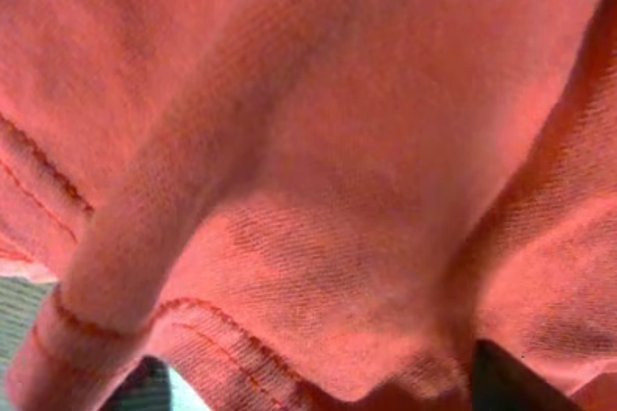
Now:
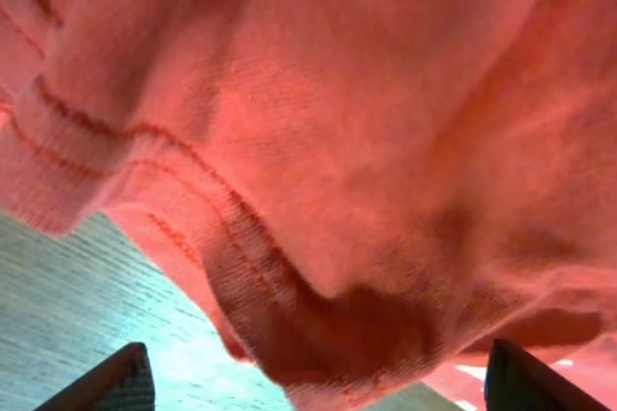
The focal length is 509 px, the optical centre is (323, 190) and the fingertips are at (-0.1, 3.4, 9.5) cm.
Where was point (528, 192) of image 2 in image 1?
[556, 291]
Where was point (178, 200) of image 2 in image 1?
[199, 354]
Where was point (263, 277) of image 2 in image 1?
out of view
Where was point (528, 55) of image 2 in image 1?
[540, 178]
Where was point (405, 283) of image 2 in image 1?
[443, 385]
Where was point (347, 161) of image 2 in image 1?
[367, 299]
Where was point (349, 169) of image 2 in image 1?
[369, 305]
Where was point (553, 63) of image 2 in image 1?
[566, 184]
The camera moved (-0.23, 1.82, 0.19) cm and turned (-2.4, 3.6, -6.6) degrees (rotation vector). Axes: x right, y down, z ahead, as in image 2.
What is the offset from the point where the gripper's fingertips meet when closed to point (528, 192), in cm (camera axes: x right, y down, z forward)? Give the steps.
Same point in image 1: (556, 291)
Lens distortion: small
With the camera's turn undone = (556, 291) rotated by (2.4, -3.6, 6.6) degrees = (505, 290)
Shift in y = 290 - 192 = 98 px
Pixels from centre = 290 - 190 = 100 px
Depth = (focal length * move down - pixels from centre * move ahead) / shift = (509 * 1.82 - 100 * 0.19) / 98 = (926.38 - 19) / 98 = 907.38 / 98 = 9.3 cm
Right of the camera = (x - centre x) * depth / focal length = (528 - 323) * 9.3 / 509 = 3.7 cm
Down from the camera = (y - centre y) * depth / focal length = (192 - 190) * 9.3 / 509 = 0.0 cm
Offset = (right, down, depth) - fingertips = (3.7, 0.0, 9.3) - (-0.1, 3.4, 9.5) = (3.8, -3.4, -0.2) cm
If I closed now, would that point be between the fingertips? no
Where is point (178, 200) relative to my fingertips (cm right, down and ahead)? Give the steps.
Same point in image 1: (199, 354)
Lens distortion: small
With the camera's turn undone = (199, 354) rotated by (2.4, -3.6, 6.6) degrees = (149, 316)
Shift in y = 316 - 200 = 116 px
Pixels from centre = 316 - 190 = 126 px
Depth = (focal length * move down - pixels from centre * move ahead) / shift = (509 * 1.82 - 126 * 0.19) / 116 = (926.38 - 23.94) / 116 = 902.44 / 116 = 7.8 cm
Right of the camera = (x - centre x) * depth / focal length = (178 - 323) * 7.8 / 509 = -2.2 cm
Down from the camera = (y - centre y) * depth / focal length = (200 - 190) * 7.8 / 509 = 0.2 cm
Offset = (right, down, depth) - fingertips = (-2.2, 0.2, 7.8) - (-0.1, 3.4, 9.5) = (-2.1, -3.2, -1.7) cm
If I closed now, would that point be between the fingertips? no
